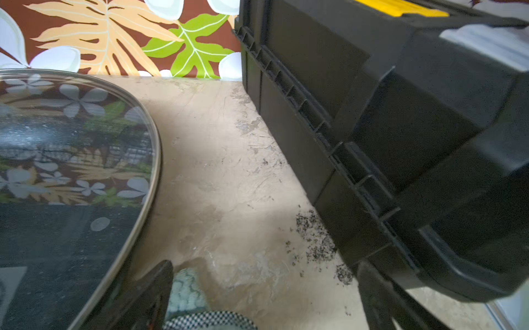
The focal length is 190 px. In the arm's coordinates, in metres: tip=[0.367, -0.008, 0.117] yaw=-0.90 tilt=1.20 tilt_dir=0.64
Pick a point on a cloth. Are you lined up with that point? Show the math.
Cloth: at (186, 285)
Spot straight below the gripper: (253, 303)
Gap right in the image ≈ -0.059 m
Gap up in the image ≈ 0.008 m
Image right, in the arm's axes = (cos(yaw), sin(yaw)) = (cos(-0.90), sin(-0.90)) = (0.622, -0.783)
Image up, in the arm's axes = (-sin(yaw), cos(yaw)) = (0.783, 0.622)
Move = gap right × image right + gap up × image up = -0.059 × (0.622, -0.783) + 0.008 × (0.783, 0.622) = (-0.030, 0.051) m
New position = tip + move = (0.367, -0.008) + (-0.030, 0.051) = (0.337, 0.043) m
Distance to move = √((-0.030)² + 0.051²) = 0.059 m
Lined up (within 0.02 m)? 0.059 ≥ 0.02, so no
